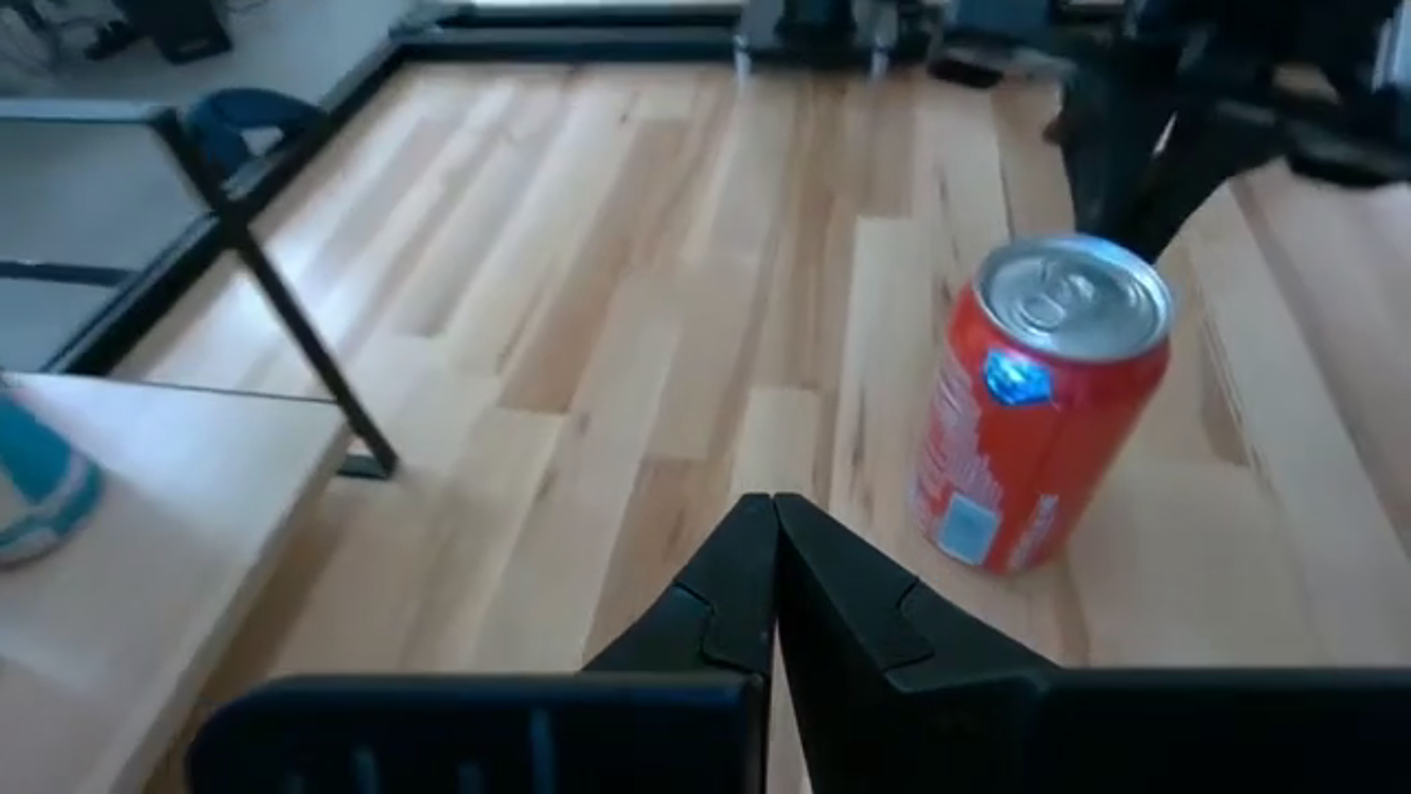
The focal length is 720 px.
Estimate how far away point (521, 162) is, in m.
0.518
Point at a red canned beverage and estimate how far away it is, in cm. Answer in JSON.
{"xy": [1061, 320], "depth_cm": 20.5}
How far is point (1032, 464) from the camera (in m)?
0.224
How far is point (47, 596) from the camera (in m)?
0.260
